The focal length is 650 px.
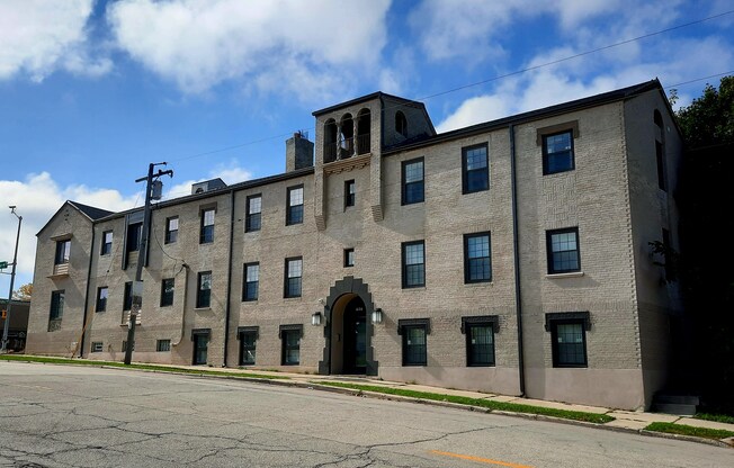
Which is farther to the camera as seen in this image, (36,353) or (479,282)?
(36,353)

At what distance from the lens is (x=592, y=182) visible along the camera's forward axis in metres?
20.9

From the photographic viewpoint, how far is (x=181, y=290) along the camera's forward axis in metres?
31.8

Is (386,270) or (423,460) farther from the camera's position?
(386,270)

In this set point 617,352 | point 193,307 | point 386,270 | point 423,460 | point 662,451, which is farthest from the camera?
point 193,307

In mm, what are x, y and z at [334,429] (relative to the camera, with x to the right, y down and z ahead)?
(-572, 3480, 11555)

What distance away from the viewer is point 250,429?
11203mm

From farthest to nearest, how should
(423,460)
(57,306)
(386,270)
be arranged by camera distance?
(57,306)
(386,270)
(423,460)

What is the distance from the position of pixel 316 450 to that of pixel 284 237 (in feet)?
63.9

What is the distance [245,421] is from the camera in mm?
12078

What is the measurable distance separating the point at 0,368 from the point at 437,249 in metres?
15.9

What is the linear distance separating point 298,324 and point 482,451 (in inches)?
696

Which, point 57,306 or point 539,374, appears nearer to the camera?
point 539,374

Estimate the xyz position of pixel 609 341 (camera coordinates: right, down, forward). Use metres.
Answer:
(7.35, 3.26, 19.66)

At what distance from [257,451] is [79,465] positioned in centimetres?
235

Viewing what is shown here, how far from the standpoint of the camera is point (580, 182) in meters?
21.1

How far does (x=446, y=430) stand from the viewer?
12.2m

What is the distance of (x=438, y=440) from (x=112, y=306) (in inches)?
1136

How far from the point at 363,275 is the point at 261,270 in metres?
5.68

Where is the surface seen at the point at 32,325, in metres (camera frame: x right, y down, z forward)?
(-20.48, 5.61, 39.66)

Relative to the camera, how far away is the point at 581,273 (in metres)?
20.4

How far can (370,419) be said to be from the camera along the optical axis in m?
13.1

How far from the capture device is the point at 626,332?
765 inches
